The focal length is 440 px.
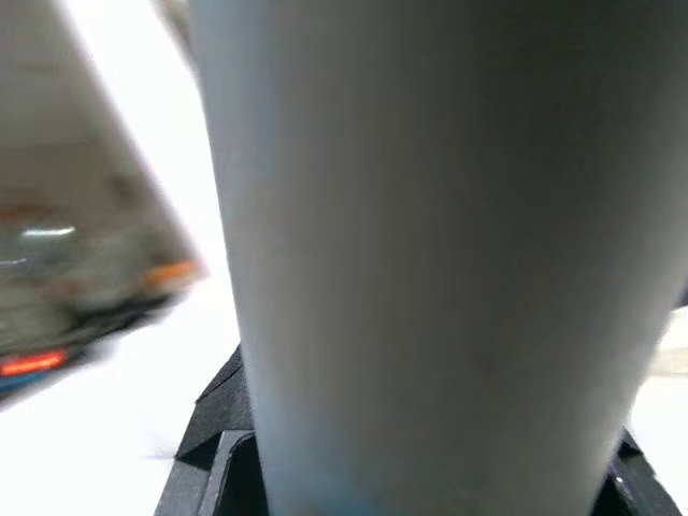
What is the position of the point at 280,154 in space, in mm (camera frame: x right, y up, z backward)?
(-8, 12, -52)

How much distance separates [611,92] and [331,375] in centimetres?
4.7

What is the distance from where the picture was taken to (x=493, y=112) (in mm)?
49

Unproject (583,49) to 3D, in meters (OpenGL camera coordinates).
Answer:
(0.027, 0.023, -0.048)

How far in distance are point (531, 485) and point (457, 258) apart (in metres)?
0.038

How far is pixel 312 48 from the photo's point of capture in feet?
0.166

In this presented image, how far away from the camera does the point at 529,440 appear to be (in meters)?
0.059

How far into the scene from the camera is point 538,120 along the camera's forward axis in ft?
0.160

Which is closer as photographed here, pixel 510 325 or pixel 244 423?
pixel 510 325

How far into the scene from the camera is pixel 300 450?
6.6 centimetres

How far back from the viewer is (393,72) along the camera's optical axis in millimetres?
50

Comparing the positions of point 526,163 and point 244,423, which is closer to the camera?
point 526,163

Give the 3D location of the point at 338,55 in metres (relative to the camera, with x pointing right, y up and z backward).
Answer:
(-0.001, 0.023, -0.051)

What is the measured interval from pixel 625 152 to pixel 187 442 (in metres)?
0.077

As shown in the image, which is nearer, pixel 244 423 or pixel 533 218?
pixel 533 218

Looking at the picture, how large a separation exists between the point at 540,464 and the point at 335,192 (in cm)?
4.8

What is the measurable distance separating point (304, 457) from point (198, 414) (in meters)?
0.024

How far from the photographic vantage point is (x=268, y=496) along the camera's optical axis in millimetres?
70

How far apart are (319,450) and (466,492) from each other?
22 millimetres

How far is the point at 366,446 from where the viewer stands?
0.199 feet

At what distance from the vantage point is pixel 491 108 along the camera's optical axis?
0.049m
